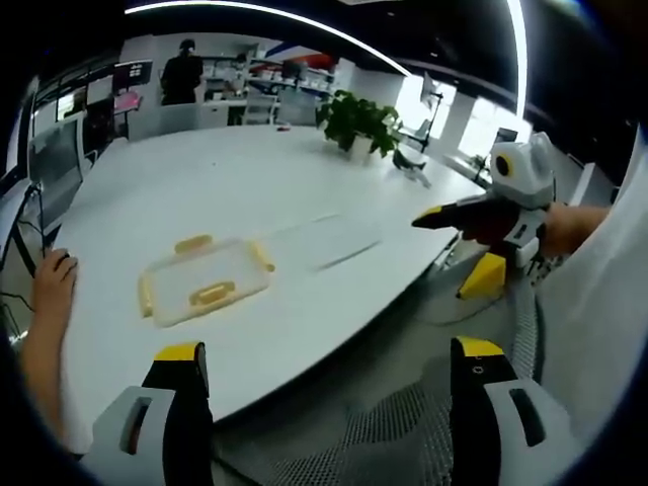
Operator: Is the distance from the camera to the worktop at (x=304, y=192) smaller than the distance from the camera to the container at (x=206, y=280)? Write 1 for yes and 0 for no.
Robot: 0
